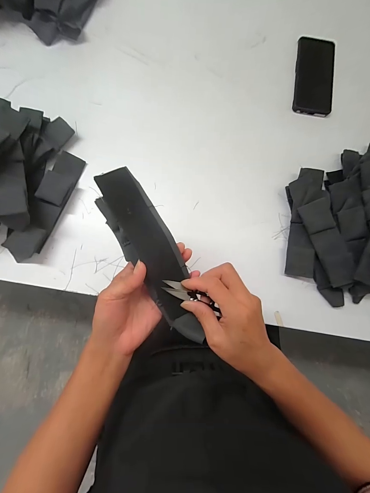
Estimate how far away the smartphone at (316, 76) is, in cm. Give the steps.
Opposite edges: (317, 38), (311, 115)
True span across the view ≈ 16.0 cm
Apparent span = sqrt((317 - 311)^2 + (115 - 38)^2) = 77 px
Focal length ≈ 230 px
Depth = focal length * true span / apparent span = 230 * 16.0 / 77 = 47.8 cm
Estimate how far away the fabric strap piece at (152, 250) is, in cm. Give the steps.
Opposite edges: (106, 173), (204, 343)
True span across the view ≈ 22.0 cm
Apparent span = sqrt((204 - 106)^2 + (343 - 173)^2) = 196 px
Depth = focal length * true span / apparent span = 230 * 22.0 / 196 = 25.8 cm
